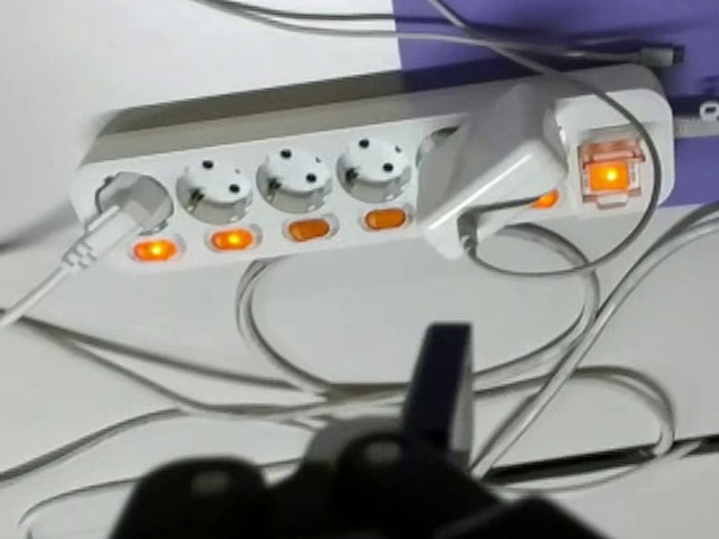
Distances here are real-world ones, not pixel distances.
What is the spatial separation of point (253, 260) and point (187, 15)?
0.151 meters

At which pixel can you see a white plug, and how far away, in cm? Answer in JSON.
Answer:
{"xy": [138, 204], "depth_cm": 52.0}

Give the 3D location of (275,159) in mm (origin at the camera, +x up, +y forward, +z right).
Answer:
(59, 532, -42)

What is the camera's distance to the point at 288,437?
0.680 metres

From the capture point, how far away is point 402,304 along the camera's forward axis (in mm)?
612

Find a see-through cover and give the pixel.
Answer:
(611, 148)

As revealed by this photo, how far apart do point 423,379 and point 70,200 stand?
48.1cm

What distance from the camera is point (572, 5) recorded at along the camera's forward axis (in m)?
0.493

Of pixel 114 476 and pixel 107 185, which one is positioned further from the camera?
pixel 114 476

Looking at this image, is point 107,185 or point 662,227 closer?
point 107,185

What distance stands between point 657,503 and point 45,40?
0.511 m

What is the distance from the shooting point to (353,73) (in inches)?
20.76

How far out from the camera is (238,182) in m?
0.545

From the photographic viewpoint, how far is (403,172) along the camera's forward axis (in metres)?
0.528

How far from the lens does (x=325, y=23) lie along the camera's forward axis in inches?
20.19

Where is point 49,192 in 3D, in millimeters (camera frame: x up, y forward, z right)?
(43, 583, -167)

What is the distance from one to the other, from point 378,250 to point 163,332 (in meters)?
0.146

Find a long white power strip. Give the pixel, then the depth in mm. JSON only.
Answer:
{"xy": [335, 204], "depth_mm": 531}

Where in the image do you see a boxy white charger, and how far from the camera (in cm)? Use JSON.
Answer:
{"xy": [498, 161], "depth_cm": 42.1}

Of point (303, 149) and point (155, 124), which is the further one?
point (155, 124)

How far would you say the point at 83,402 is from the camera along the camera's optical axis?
670mm
